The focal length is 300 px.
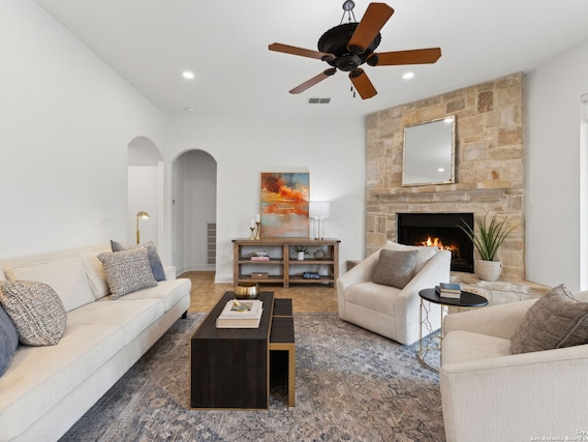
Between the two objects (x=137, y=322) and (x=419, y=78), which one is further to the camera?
(x=419, y=78)

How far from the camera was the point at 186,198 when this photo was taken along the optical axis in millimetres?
5933

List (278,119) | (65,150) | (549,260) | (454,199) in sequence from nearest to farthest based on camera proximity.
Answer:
(65,150)
(549,260)
(454,199)
(278,119)

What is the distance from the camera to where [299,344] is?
8.64ft

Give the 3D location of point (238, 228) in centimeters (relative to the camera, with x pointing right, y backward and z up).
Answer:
(-97, -509, -12)

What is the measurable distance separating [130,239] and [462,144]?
4951 mm

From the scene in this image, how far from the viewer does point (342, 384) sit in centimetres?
203

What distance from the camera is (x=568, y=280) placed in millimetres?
3172

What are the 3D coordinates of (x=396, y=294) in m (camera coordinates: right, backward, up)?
(0.93, -2.74, -0.67)

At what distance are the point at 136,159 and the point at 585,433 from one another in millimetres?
6021

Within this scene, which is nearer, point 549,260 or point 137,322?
point 137,322

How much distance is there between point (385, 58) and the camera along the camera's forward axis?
200cm

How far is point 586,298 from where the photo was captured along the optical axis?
1522 millimetres

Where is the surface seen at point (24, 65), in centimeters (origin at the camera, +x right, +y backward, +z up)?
(-208, -224, 119)

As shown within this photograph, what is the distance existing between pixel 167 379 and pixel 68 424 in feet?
2.25

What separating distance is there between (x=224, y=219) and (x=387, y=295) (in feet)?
10.5

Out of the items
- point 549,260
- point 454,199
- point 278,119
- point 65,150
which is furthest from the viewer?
point 278,119

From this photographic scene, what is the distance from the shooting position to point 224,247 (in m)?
5.07

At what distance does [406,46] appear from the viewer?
2.91 metres

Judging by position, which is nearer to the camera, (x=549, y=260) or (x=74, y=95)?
(x=74, y=95)

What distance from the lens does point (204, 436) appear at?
1539 mm

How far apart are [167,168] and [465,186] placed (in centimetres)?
452

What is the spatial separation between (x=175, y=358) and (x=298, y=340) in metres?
1.05
